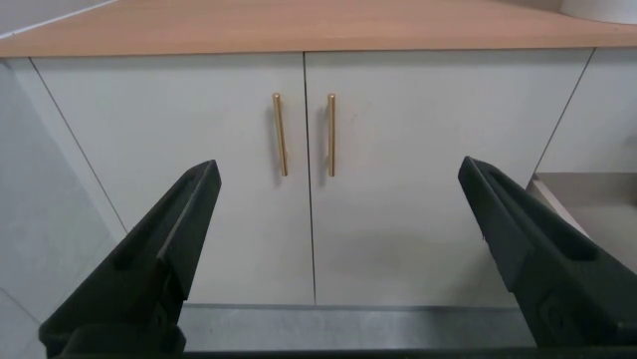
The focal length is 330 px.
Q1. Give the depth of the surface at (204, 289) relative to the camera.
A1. 78.8 cm or so.

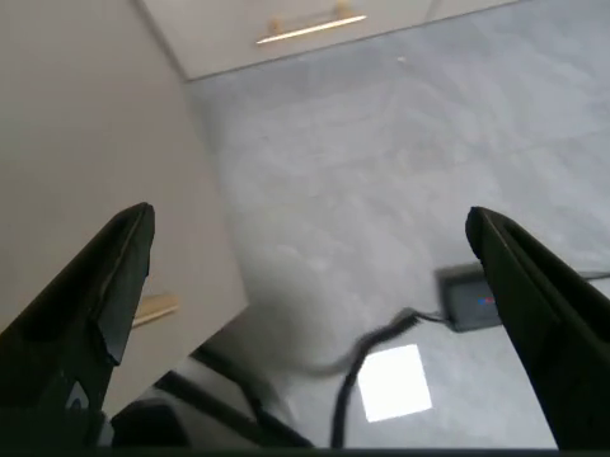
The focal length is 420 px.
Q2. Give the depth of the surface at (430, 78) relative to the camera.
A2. 76.5 cm or so.

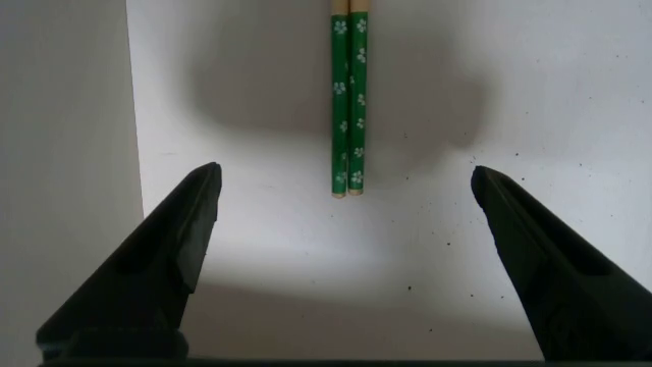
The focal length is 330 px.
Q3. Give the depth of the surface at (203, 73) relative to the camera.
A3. 15.4 cm or so.

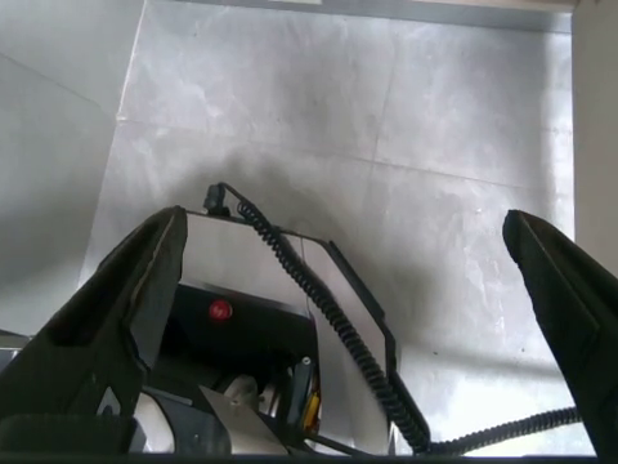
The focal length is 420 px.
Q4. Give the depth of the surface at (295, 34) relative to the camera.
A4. 79.8 cm or so.

